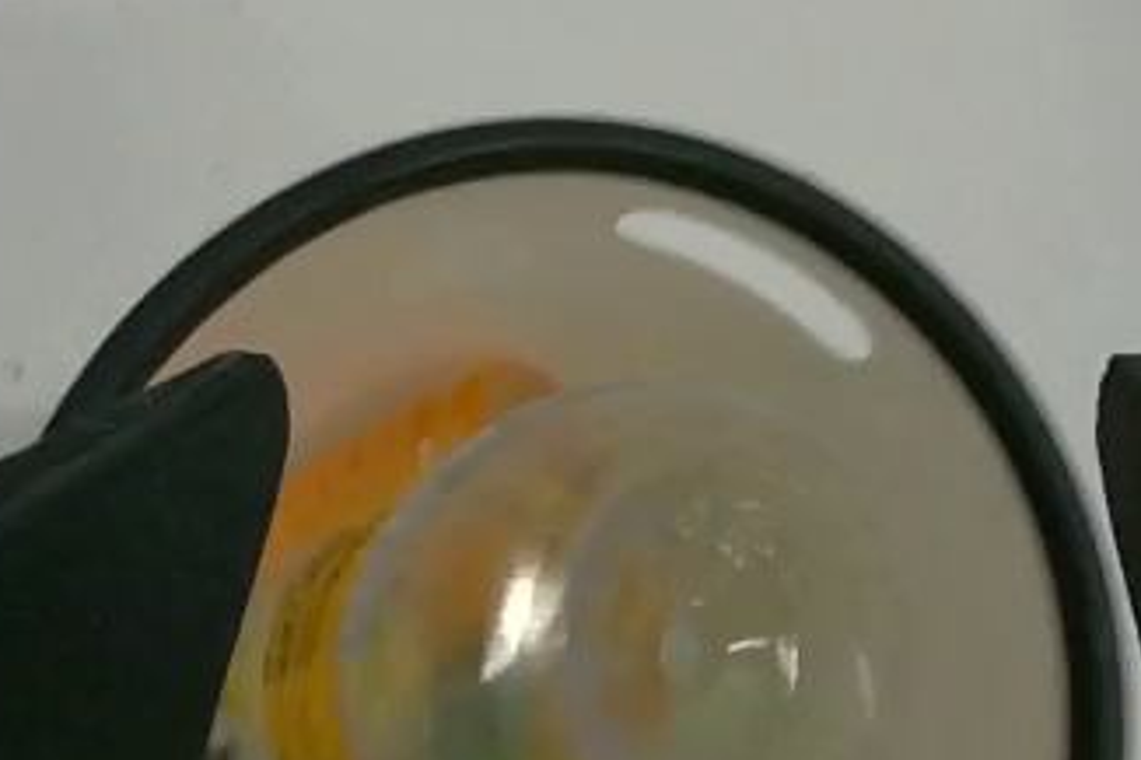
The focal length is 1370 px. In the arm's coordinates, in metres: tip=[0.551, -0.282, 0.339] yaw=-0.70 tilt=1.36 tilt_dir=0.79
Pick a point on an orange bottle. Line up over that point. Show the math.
Orange bottle: at (365, 565)
Where the gripper would land: (453, 623)
Error right in the image ≈ -0.018 m
Error up in the image ≈ 0.009 m
Image right, in the arm's axes = (cos(yaw), sin(yaw)) = (cos(-0.70), sin(-0.70)) = (0.765, -0.644)
Image up, in the arm's axes = (-sin(yaw), cos(yaw)) = (0.644, 0.765)
Move = error right · image right + error up · image up = -0.018 · (0.765, -0.644) + 0.009 · (0.644, 0.765) = (-0.008, 0.018) m
Target = tip + move = (0.551, -0.282) + (-0.008, 0.018) = (0.543, -0.264) m
Distance to move = √((-0.008)² + 0.018²) = 0.01970 m
Already lined up (within 0.02 m)? 0.01970 < 0.02, so yes
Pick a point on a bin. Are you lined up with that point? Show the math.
Bin: at (1030, 425)
Where the gripper would land: (453, 623)
Error right in the image ≈ 0.100 m
Error up in the image ≈ 0.035 m
Image right, in the arm's axes = (cos(yaw), sin(yaw)) = (cos(-0.70), sin(-0.70)) = (0.765, -0.644)
Image up, in the arm's axes = (-sin(yaw), cos(yaw)) = (0.644, 0.765)
Move = error right · image right + error up · image up = 0.100 · (0.765, -0.644) + 0.035 · (0.644, 0.765) = (0.099, -0.038) m
Target = tip + move = (0.551, -0.282) + (0.099, -0.038) = (0.650, -0.320) m
Distance to move = √(0.099² + (-0.038)²) = 0.106 m
Lined up (within 0.02 m)? 0.106 ≥ 0.02, so no
